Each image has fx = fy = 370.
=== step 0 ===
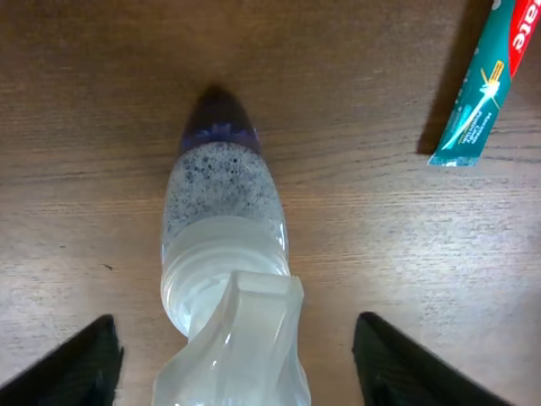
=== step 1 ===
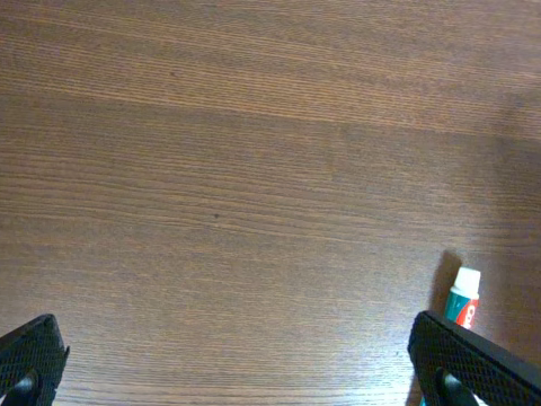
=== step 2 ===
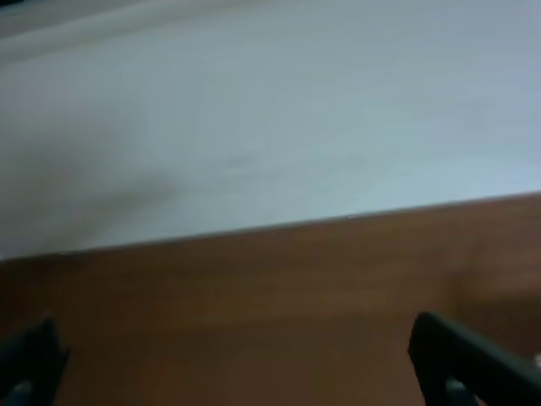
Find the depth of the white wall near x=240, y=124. Approx. 41.6 centimetres.
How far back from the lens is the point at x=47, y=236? Approx. 59.2 centimetres.
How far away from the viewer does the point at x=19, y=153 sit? Approx. 43.2 centimetres.
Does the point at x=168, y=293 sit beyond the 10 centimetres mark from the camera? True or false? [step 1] True.
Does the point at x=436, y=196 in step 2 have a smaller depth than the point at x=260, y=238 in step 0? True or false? False.
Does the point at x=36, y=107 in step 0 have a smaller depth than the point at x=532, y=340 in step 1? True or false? True.
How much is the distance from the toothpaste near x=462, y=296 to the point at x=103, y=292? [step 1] Approx. 31.1 centimetres.
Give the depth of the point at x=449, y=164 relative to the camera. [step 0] Approx. 23.8 centimetres.
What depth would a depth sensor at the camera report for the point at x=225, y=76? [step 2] Approx. 36.2 centimetres.
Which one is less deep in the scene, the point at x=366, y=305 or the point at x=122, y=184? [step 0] The point at x=122, y=184.
